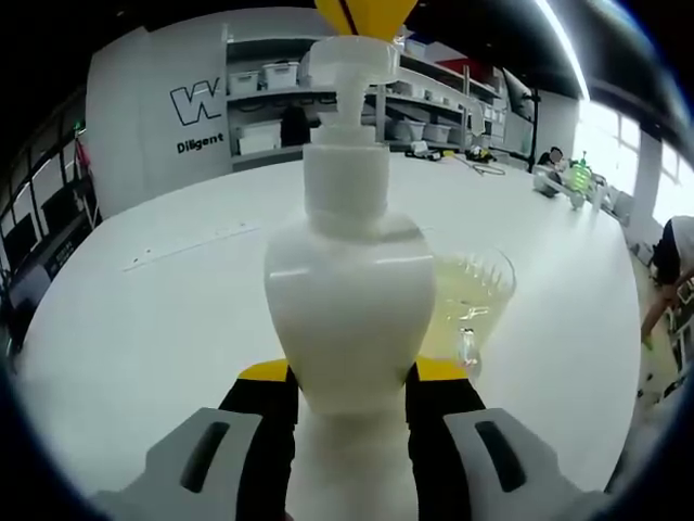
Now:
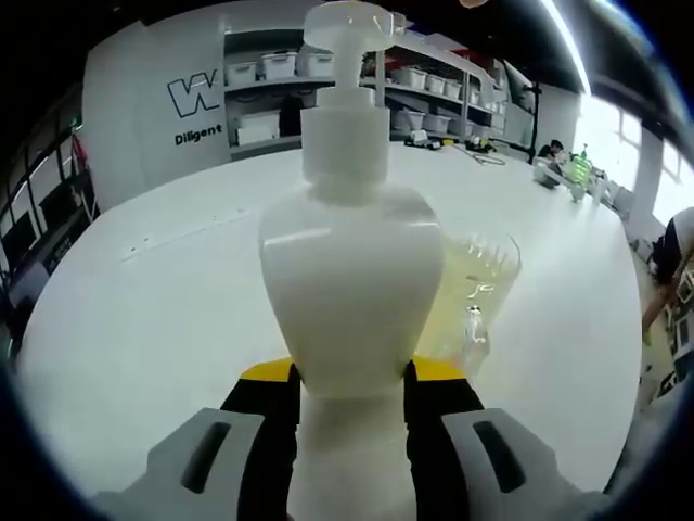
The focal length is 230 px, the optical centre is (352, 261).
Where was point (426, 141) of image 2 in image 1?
[427, 152]
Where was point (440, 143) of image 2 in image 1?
[441, 154]
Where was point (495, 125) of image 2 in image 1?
[494, 133]
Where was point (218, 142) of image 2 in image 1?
[220, 151]
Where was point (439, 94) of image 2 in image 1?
[440, 104]
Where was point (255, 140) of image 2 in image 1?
[257, 150]
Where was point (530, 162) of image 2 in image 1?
[530, 170]
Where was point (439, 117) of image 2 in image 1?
[440, 127]
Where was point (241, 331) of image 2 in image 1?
[244, 346]
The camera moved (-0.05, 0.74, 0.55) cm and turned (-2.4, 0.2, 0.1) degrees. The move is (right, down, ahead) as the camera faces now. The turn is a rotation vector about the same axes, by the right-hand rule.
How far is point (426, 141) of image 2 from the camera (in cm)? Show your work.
Same point in image 1: (427, 152)
Lens distortion: too large to triangulate
Depth by eye: about 93.9 cm
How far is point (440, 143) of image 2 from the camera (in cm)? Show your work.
Same point in image 1: (441, 154)
Lens distortion: too large to triangulate
Depth by eye: about 93.3 cm
